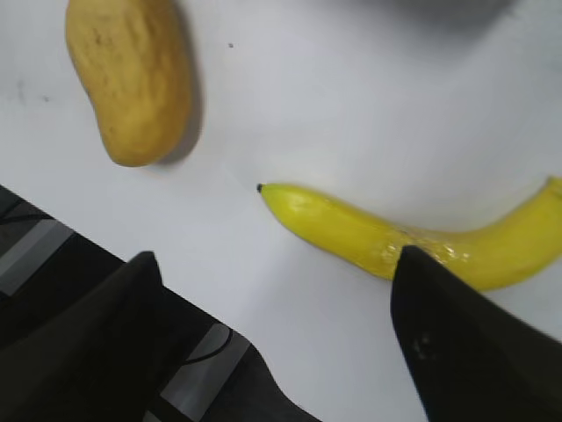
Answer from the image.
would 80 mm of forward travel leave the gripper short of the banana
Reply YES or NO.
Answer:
YES
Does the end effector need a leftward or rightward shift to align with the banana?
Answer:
right
